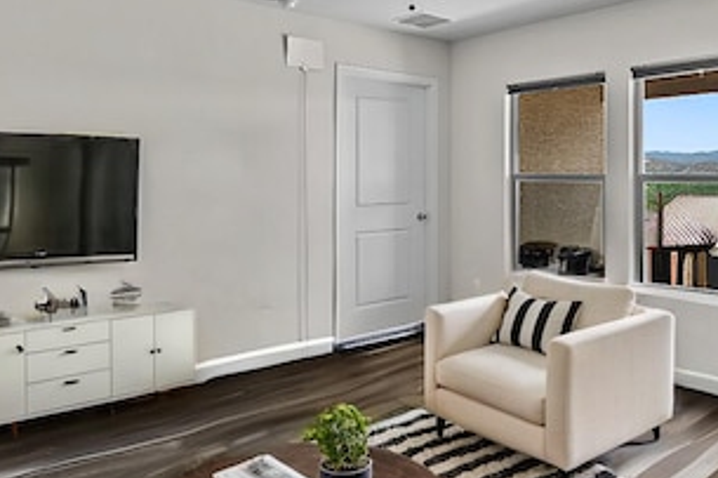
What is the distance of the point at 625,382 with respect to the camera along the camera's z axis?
2.95 m

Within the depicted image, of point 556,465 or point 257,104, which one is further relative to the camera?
point 257,104

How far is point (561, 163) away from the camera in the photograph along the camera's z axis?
5046mm

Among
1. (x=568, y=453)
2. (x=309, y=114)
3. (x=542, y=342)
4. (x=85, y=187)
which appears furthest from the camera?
(x=309, y=114)

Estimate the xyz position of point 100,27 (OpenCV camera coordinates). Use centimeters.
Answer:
(-150, -126, 404)

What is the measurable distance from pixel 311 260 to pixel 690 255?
263 cm

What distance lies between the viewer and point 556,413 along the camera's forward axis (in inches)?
108

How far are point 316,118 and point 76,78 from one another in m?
1.63

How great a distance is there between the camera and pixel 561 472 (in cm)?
284

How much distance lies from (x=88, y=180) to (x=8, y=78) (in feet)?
2.20

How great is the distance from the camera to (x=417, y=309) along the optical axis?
5.80m

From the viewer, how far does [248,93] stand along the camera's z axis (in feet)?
15.2

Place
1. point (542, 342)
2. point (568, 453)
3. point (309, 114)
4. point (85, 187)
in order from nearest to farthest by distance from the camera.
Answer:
point (568, 453)
point (542, 342)
point (85, 187)
point (309, 114)

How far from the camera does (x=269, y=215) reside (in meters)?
4.81

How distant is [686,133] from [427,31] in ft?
7.23

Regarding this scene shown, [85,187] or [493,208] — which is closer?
[85,187]

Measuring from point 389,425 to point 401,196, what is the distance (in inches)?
94.1

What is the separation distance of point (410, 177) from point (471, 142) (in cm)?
61

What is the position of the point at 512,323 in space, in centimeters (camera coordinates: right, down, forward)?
(81, 43, 347)

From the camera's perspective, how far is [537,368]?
3.10 metres

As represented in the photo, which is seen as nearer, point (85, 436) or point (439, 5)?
point (85, 436)

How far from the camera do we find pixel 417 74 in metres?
5.53

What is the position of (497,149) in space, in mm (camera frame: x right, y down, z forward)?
(1162, -746, 5412)
